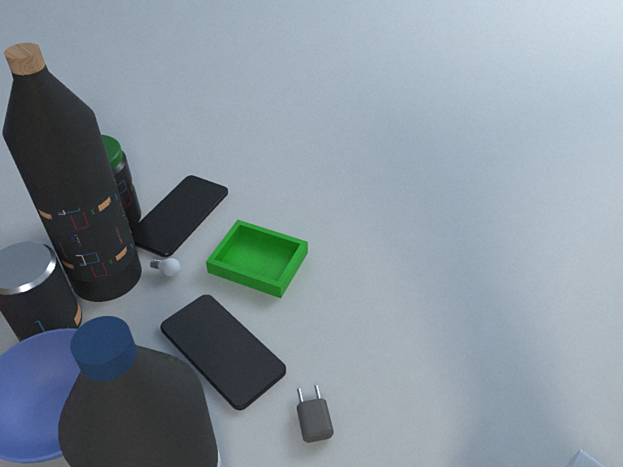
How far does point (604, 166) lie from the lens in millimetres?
897

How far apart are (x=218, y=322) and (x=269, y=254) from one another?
5.01 inches

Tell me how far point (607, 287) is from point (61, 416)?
25.93 inches

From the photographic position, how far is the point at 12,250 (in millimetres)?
603

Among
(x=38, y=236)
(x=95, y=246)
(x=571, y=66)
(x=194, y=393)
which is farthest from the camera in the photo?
(x=571, y=66)

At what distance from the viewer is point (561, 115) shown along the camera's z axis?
100.0cm

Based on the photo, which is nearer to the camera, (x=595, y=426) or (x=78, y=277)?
(x=595, y=426)

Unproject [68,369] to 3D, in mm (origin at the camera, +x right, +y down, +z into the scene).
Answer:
(-268, 149, 614)

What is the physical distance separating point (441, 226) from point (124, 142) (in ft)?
1.75

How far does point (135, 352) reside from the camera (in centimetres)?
29.8

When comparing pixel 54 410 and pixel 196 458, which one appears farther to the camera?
pixel 54 410

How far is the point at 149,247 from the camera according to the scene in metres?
0.75

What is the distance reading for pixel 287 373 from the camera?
24.63 inches

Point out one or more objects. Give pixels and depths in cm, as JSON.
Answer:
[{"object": "tray", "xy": [258, 258], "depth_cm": 74.4}, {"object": "phone", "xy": [177, 215], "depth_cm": 79.1}, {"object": "plug", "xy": [314, 418], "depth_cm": 56.9}]

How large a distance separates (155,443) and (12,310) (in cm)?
35.7

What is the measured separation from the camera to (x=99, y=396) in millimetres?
296

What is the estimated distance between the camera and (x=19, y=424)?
57.3 centimetres

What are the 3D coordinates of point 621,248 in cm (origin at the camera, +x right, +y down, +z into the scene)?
(42.7, 2.1, 77.0)
